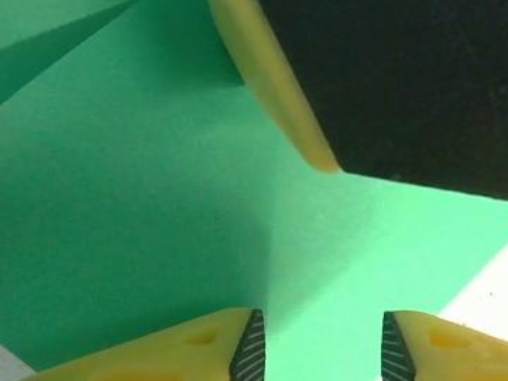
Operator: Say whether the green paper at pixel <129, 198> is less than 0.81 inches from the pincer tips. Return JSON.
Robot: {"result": false}
